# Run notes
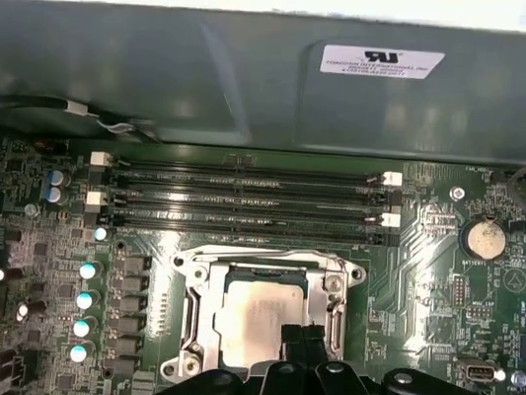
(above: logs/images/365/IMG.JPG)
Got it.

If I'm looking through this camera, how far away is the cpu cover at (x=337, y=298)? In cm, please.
Roughly 20.0 cm from the viewpoint.

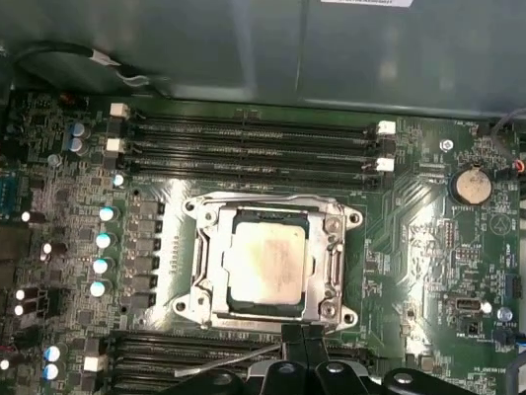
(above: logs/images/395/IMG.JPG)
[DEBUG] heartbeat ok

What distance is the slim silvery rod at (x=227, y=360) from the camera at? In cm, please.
Estimated at 21.1 cm.

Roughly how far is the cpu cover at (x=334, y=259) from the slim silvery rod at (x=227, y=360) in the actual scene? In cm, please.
Roughly 7.9 cm in a straight line.

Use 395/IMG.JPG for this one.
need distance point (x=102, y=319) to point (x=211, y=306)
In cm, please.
Approximately 6.2 cm.

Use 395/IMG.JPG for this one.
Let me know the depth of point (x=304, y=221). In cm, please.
Looks like 21.8 cm.

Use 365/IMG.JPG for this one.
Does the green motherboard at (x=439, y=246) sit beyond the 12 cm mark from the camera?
Yes

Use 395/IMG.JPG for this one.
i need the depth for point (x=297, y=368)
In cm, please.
It's 11.4 cm away.

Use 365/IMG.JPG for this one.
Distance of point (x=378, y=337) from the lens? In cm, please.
Roughly 20.2 cm.

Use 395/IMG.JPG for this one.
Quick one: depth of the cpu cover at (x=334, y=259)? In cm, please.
21.4 cm.

